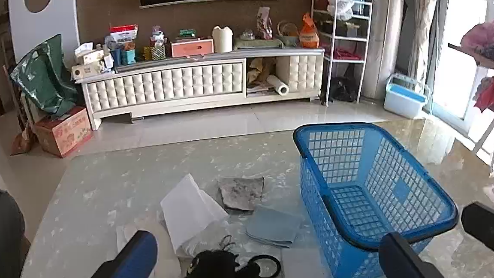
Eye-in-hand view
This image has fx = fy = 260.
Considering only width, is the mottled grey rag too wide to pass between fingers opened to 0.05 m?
Yes
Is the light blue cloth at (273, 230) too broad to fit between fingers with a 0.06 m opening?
Yes
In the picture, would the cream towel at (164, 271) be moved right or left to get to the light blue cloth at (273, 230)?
right
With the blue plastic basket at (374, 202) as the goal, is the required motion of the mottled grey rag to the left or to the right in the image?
right
